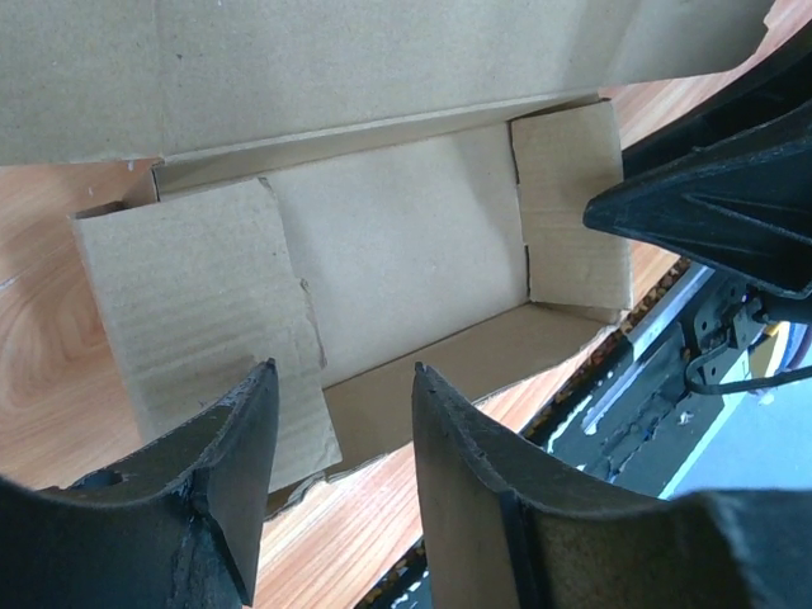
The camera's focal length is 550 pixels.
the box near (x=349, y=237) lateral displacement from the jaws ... Right by 1 mm
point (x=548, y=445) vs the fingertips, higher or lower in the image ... Lower
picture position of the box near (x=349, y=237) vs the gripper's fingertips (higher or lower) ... Higher
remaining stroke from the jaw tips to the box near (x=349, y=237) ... 79 mm
